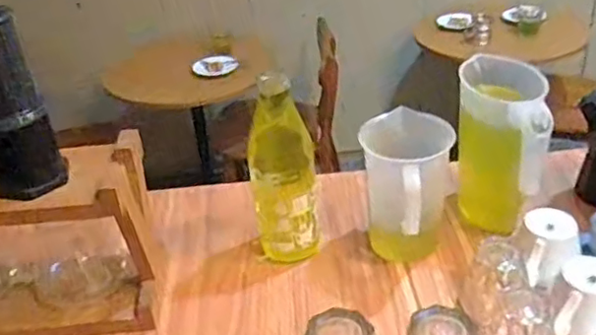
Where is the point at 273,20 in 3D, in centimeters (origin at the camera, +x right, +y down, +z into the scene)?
(-10.5, -64.0, 270.1)

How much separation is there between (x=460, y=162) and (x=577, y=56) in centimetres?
204.6

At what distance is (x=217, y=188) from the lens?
3.336 ft

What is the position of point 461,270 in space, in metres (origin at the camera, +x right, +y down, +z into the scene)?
(0.213, 0.133, 0.806)

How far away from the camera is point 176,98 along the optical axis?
2730mm

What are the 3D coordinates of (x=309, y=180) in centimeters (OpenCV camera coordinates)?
(1.4, 1.7, 78.2)

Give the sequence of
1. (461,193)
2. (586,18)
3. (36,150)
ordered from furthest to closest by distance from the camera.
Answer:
(586,18) > (461,193) > (36,150)

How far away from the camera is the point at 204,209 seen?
963mm

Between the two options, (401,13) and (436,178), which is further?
(401,13)

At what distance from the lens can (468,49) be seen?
81.80 inches

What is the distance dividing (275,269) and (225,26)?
2069 millimetres

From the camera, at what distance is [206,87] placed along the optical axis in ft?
8.840

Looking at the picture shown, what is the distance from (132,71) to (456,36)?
4.563 feet

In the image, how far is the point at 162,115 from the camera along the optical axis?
2.241 m

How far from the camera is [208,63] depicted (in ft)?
6.570

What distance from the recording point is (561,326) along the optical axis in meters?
0.694

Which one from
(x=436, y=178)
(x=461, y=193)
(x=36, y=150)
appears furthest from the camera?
(x=461, y=193)

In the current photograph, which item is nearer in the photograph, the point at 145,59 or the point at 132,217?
the point at 132,217

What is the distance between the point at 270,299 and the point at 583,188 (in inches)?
18.90

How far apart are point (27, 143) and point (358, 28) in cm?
222.6

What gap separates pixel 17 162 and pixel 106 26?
2.110 meters

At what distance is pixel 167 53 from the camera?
107.73 inches
